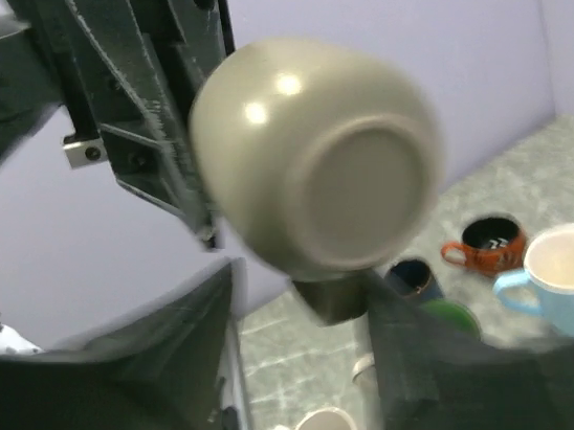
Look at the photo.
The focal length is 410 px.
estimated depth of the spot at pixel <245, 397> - 61.7cm
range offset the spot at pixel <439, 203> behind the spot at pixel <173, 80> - 57.2cm
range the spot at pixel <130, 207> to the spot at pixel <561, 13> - 72.2cm
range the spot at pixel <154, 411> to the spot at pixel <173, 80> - 9.6cm
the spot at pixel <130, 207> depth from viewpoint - 63.2cm
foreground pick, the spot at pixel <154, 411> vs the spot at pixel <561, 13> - The spot at pixel <154, 411>
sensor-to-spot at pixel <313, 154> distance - 8.9cm
